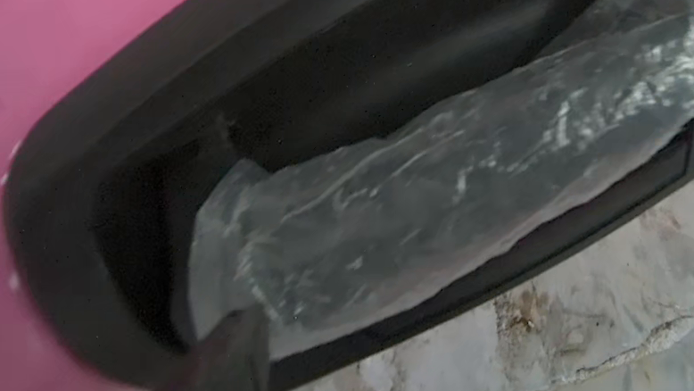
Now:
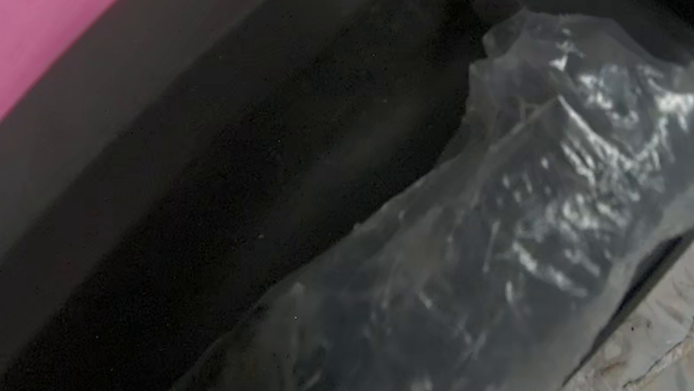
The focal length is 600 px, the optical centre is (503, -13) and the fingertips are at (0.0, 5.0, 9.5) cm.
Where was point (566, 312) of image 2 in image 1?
[653, 132]
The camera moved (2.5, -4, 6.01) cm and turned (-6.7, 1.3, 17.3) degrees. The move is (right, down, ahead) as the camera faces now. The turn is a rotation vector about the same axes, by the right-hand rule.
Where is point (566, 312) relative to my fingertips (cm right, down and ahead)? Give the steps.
Same point in image 1: (653, 132)
Lens distortion: small
Corrected for the turn = (653, 132) rotated by (6.7, -1.3, -17.3) degrees = (662, 12)
Shift in y = 12 - 312 = -300 px
Pixels from centre = 12 - (-13) = 25 px
Depth = (focal length * move down - pixels from centre * move ahead) / shift = (600 * (-4) - 25 * 6.01) / (-300) = (-2400 - 150.25) / (-300) = -2550.25 / (-300) = 8.5 cm
Right of the camera: about 0.9 cm
Down from the camera: about 4.3 cm
From the fingertips = (right, down, depth) - fingertips = (0.9, 4.3, 8.5) - (0.0, 5.0, 9.5) = (0.9, -0.7, -1.0) cm
Between the fingers? maybe
